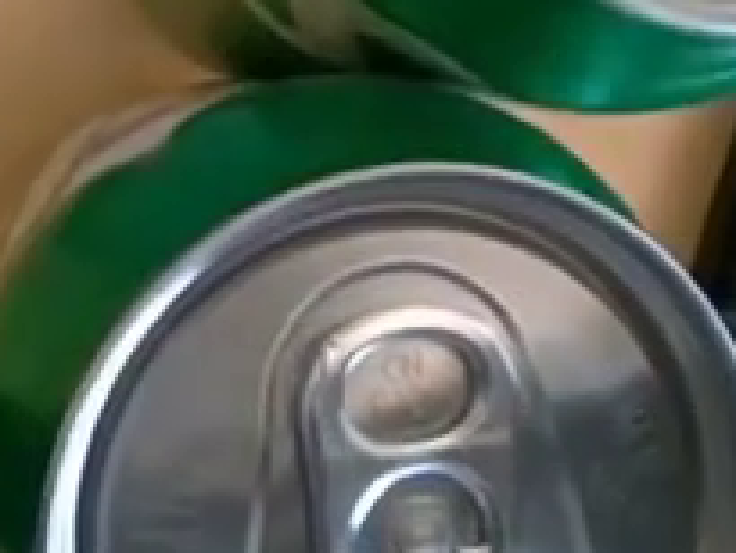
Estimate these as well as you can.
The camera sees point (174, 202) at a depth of 8.8 cm.
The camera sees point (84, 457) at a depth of 8.3 cm.
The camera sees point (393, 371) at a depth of 8.8 cm.
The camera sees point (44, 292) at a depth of 9.2 cm.
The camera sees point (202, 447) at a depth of 8.6 cm.
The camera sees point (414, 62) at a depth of 10.3 cm.
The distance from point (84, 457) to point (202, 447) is 0.9 cm.
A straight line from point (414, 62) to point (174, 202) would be 2.7 cm long.
